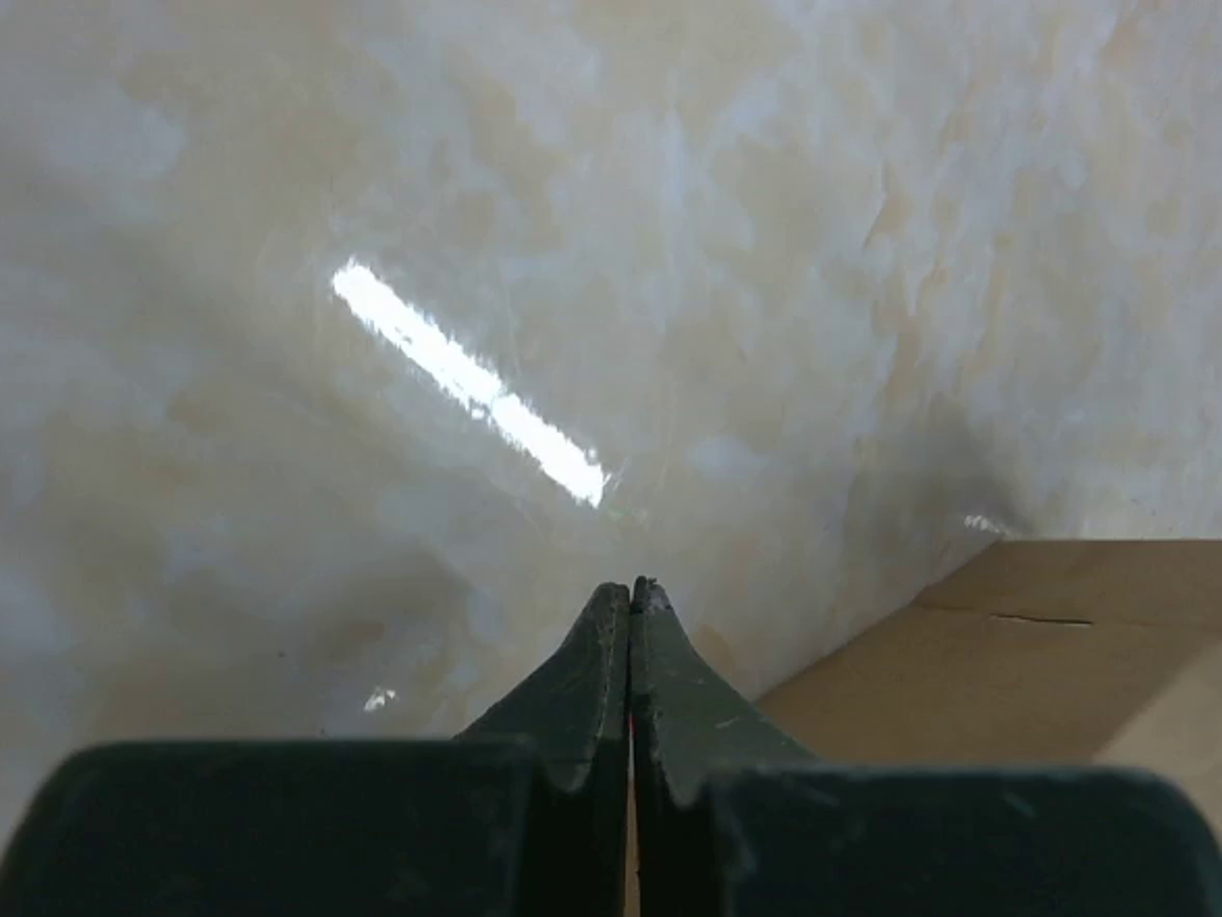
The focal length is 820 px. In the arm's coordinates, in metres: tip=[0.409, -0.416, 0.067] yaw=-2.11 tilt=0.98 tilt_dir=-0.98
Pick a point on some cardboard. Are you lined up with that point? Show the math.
Cardboard: at (1060, 649)
Where the gripper would land if lowered straight down: (534, 582)
Error right in the image ~ 0.114 m
Error up in the image ~ -0.019 m
Image right, in the arm's axes = (cos(yaw), sin(yaw)) = (cos(-2.11), sin(-2.11)) = (-0.513, -0.858)
Image up, in the arm's axes = (-sin(yaw), cos(yaw)) = (0.858, -0.513)
Move = error right * image right + error up * image up = 0.114 * (-0.513, -0.858) + (-0.019) * (0.858, -0.513) = (-0.075, -0.088) m
Target = tip + move = (0.409, -0.416) + (-0.075, -0.088) = (0.334, -0.504) m
Distance to move = sqrt((-0.075)**2 + (-0.088)**2) = 0.116 m
Lined up (within 0.02 m)? 0.116 >= 0.02, so no
